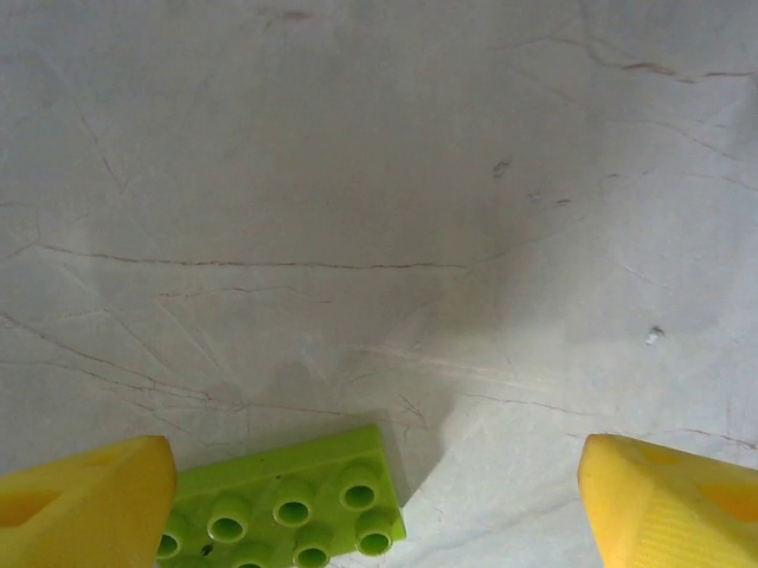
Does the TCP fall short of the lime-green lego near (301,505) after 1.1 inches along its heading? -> no
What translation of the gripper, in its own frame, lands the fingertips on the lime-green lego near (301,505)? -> left 1.8 centimetres; down 2.7 centimetres; forward 1.1 centimetres
